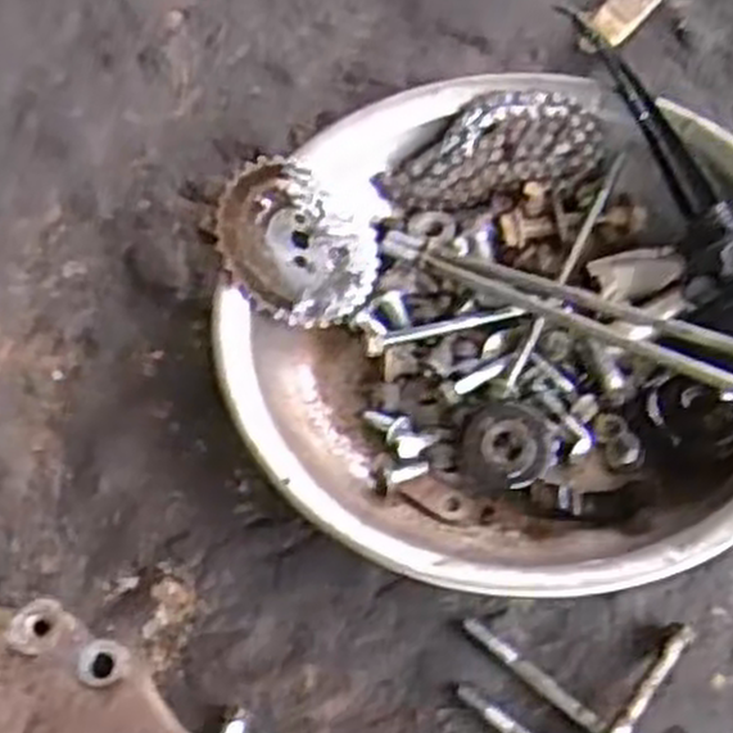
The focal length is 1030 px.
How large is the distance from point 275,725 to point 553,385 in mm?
149

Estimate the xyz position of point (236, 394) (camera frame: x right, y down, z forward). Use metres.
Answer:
(-0.042, 0.009, 0.340)

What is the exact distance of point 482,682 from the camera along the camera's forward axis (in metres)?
0.315

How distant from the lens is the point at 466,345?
376mm

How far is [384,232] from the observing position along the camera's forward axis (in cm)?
39.9

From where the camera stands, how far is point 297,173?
38.3 cm

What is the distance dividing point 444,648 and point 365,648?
0.026 metres

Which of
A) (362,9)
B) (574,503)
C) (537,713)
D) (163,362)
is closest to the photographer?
(537,713)

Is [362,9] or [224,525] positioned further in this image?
[362,9]

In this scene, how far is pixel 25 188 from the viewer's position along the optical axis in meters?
0.434

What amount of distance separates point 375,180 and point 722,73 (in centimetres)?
17.0

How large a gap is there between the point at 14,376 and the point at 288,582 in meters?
0.135

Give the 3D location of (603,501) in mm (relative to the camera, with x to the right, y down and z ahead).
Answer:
(80, 45, 342)

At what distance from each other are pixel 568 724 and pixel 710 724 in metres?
0.044

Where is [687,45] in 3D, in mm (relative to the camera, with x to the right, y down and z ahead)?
(145, -145, 467)

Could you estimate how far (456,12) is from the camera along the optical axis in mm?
490

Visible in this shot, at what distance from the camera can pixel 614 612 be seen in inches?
12.87

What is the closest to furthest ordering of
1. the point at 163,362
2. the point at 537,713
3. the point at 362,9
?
1. the point at 537,713
2. the point at 163,362
3. the point at 362,9

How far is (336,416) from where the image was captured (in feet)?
1.216

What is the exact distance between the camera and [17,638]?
0.752ft

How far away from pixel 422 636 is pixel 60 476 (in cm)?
14.1

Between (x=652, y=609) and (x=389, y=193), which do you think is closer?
(x=652, y=609)
